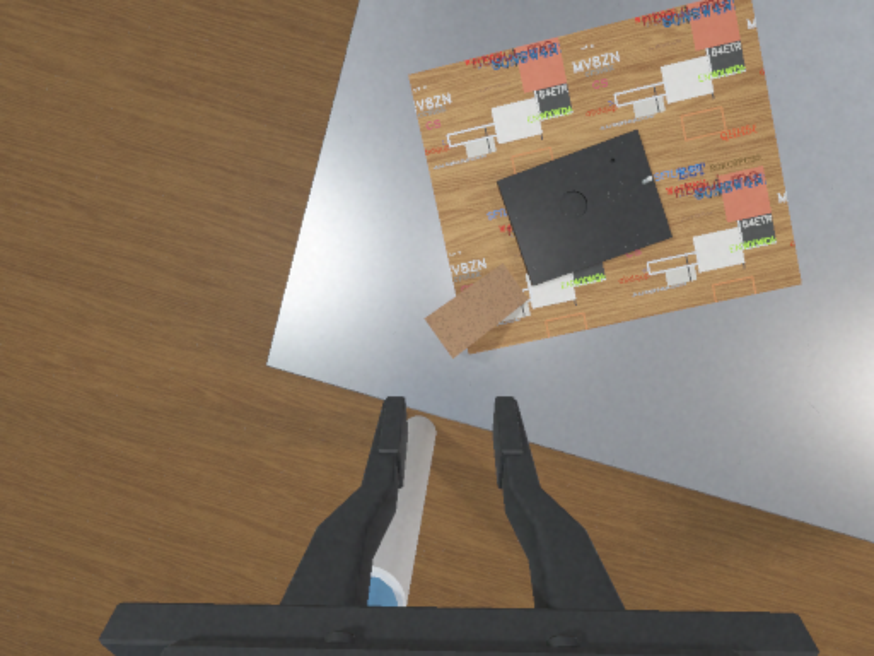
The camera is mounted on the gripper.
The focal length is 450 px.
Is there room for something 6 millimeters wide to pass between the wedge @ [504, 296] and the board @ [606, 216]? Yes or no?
Yes
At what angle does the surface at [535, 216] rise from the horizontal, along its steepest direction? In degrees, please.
About 0°
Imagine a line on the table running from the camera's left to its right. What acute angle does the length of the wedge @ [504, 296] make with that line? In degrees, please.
About 36°
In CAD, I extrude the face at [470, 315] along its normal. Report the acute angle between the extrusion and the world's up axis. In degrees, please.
About 28°
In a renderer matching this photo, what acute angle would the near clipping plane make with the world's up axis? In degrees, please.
About 86°
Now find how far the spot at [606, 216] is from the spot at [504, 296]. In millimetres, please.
About 140 millimeters
